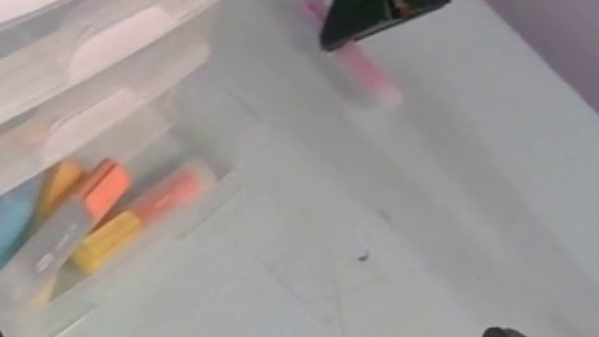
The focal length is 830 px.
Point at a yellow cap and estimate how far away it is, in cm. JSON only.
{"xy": [113, 234], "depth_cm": 49.0}
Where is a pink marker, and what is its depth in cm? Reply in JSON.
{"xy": [379, 90], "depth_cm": 69.4}
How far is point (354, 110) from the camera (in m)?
0.671
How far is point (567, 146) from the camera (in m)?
0.757
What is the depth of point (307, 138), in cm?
63.3
